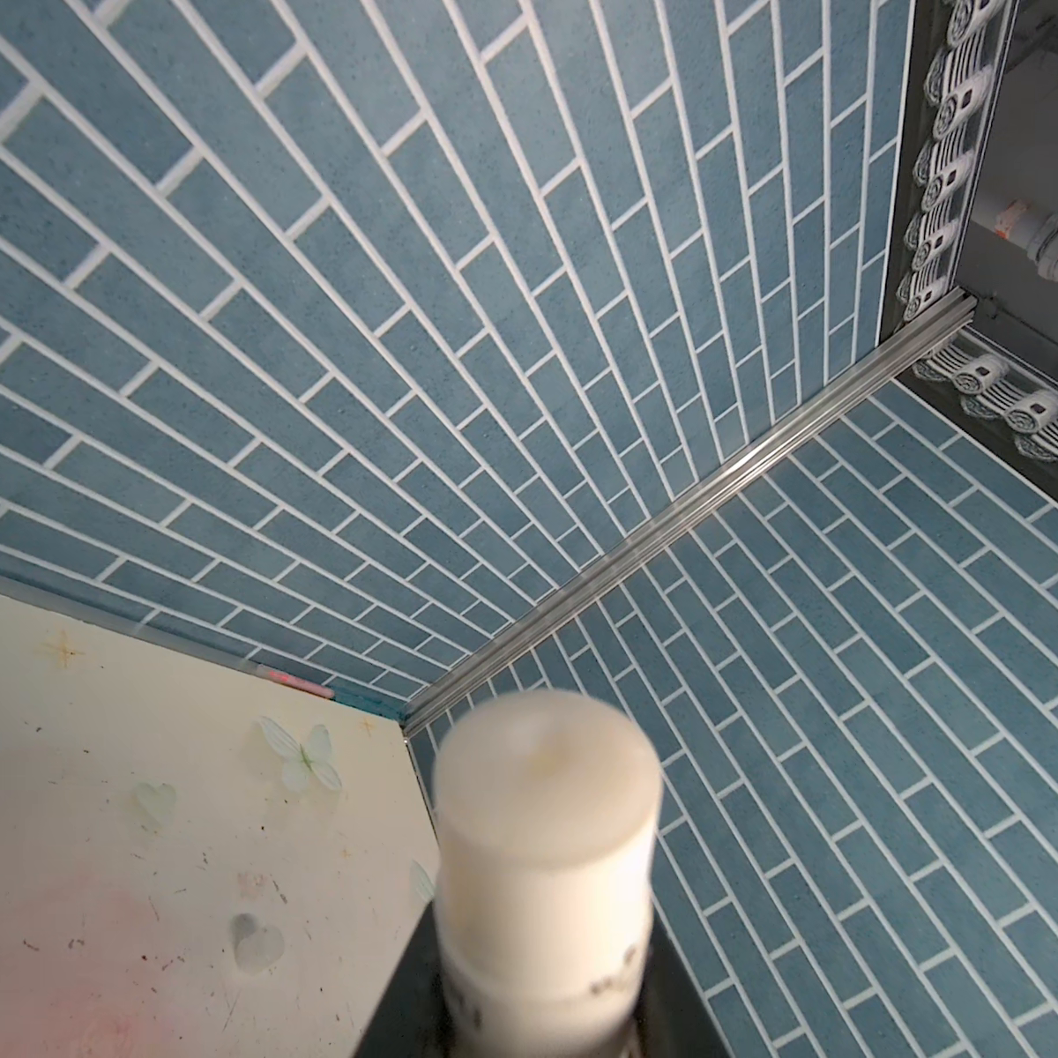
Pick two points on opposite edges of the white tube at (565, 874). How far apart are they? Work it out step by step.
True span ≈ 2.2 cm
Edges: (440, 874), (649, 874)
Span in the image = 649 - 440 = 209 px
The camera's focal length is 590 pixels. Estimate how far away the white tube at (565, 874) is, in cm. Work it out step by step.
Distance from the camera = focal length × true span / span in the image = 590 × 2.2 / 209 = 6.2 cm
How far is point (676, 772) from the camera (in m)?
0.74
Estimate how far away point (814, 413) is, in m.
0.80
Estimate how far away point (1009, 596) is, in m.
0.65
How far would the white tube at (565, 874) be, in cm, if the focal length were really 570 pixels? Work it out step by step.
Distance from the camera = focal length × true span / span in the image = 570 × 2.2 / 209 = 6.0 cm
